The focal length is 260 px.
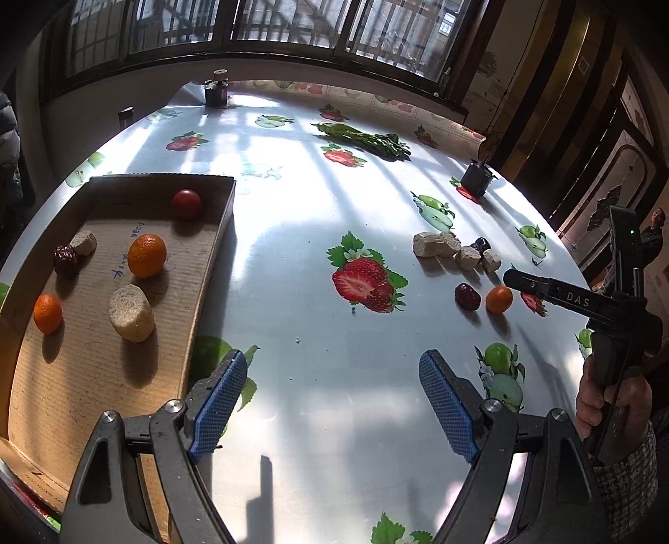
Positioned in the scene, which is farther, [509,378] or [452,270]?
[452,270]

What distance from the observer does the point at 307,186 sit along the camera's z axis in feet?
0.993

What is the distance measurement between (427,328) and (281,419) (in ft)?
0.472

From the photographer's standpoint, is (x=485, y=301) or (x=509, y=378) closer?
(x=509, y=378)

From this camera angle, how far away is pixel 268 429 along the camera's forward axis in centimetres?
13.6

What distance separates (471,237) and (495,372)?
0.211 meters

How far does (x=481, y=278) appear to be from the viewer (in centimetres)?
28.2

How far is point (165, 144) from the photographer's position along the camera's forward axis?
31.5 centimetres

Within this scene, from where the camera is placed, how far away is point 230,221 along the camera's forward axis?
236 mm

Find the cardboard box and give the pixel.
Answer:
[208,260]

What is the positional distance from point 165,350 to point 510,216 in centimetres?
61.7

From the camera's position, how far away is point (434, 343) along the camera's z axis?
0.676ft

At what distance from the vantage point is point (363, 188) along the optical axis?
0.334 m

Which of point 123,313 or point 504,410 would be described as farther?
point 123,313

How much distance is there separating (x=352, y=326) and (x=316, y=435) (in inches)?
3.45

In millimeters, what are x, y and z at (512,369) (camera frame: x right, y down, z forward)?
(185, 90, 208)

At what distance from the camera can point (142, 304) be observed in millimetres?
129

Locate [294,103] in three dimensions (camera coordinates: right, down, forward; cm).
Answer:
(-10.0, -45.7, 53.9)
